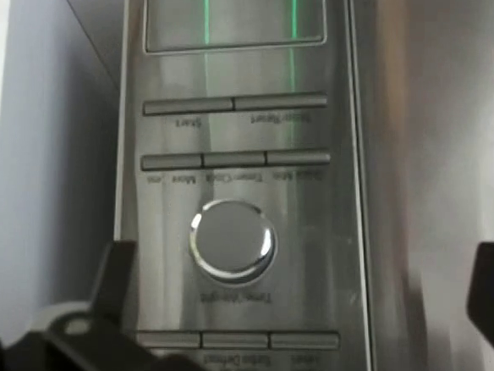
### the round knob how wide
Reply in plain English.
The round knob has a width of 28 millimeters.

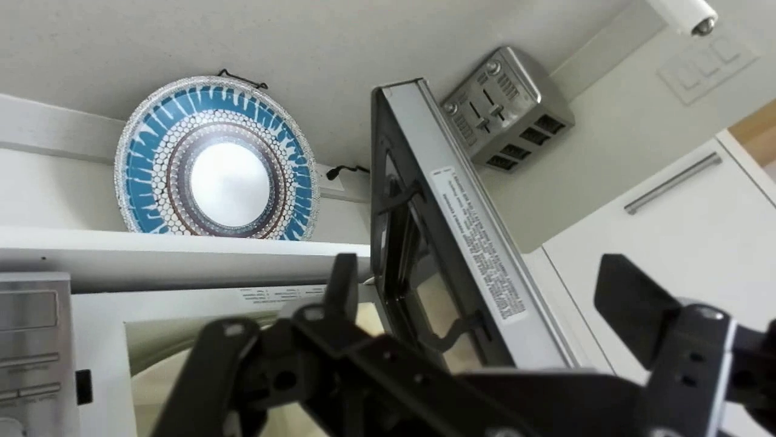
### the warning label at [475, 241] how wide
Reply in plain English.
The warning label at [475, 241] has a width of 19 millimeters.

